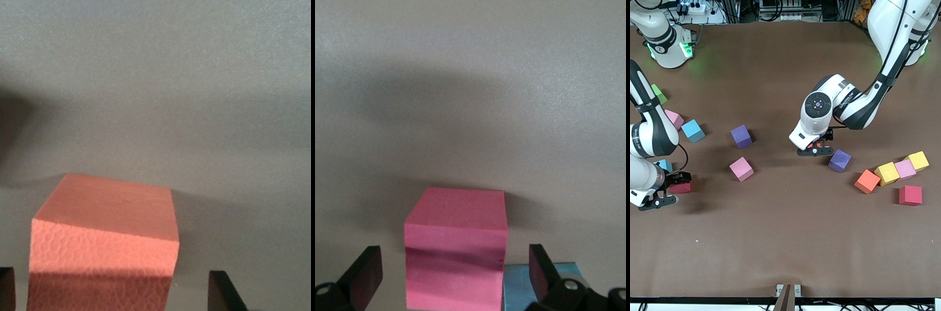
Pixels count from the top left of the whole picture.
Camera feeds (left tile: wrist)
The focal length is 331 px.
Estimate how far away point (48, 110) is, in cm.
17.9
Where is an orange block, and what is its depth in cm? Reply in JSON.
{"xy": [103, 273], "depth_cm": 13.2}
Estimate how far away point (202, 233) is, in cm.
19.5
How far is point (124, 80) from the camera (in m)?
0.173
